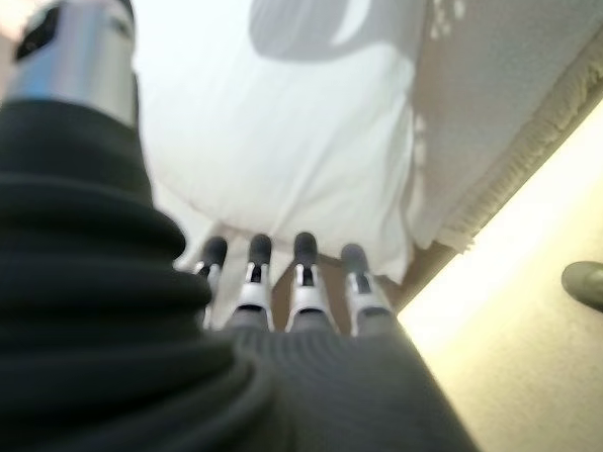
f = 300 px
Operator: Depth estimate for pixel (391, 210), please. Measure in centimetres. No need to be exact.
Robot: The camera is 35 cm from pixel (391, 210).
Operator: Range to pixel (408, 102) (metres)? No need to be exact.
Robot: 0.32 m or so.
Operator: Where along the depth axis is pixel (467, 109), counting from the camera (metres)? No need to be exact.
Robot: Depth: 0.37 m.
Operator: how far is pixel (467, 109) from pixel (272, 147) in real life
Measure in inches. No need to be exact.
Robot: 9 in
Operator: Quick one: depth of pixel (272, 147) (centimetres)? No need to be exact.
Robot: Its depth is about 35 cm.
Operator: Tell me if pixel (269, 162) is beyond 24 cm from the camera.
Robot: yes
